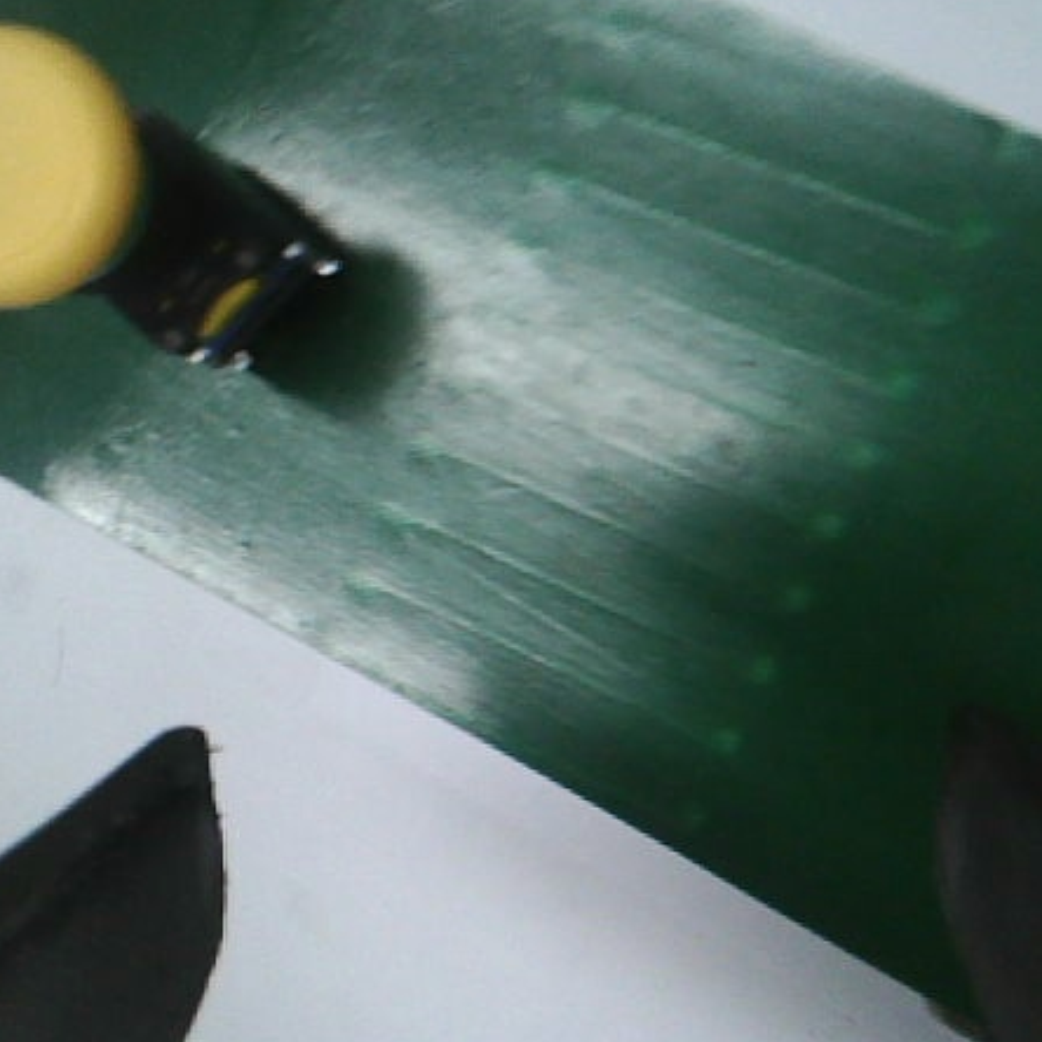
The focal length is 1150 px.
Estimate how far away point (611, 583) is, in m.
0.22
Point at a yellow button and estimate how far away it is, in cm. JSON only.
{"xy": [3, 160], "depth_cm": 16.2}
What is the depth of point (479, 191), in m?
0.22
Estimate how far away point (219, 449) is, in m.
0.23
